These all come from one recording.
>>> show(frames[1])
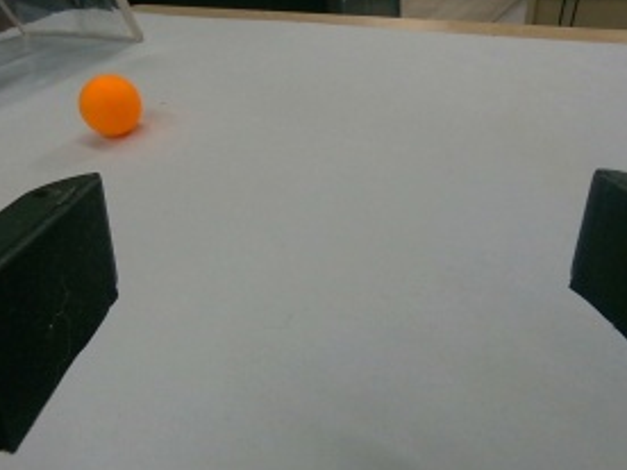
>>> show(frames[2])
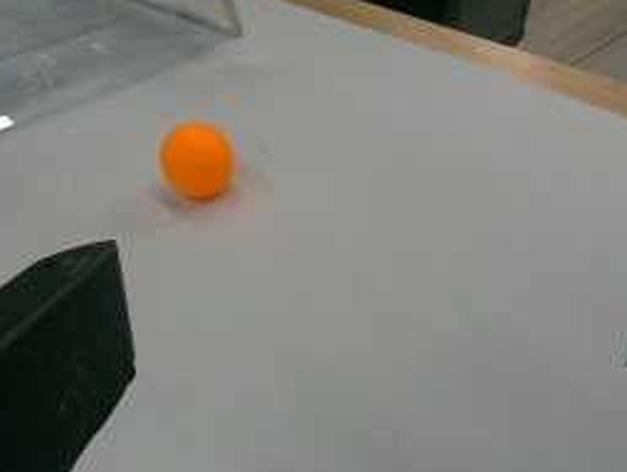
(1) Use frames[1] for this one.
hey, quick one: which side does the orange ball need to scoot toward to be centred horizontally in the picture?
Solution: Right
